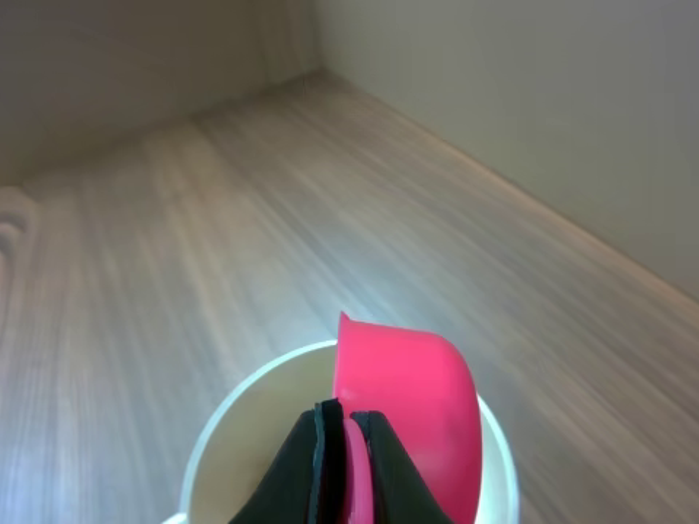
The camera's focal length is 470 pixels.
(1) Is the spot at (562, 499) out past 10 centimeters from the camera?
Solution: yes
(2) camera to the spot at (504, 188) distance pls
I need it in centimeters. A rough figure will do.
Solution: 55 centimeters
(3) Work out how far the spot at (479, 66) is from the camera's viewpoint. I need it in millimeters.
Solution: 520 millimeters
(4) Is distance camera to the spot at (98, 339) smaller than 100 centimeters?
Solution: yes
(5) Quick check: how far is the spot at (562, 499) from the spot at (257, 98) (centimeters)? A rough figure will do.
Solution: 78 centimeters
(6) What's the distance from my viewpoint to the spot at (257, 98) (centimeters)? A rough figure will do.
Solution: 87 centimeters
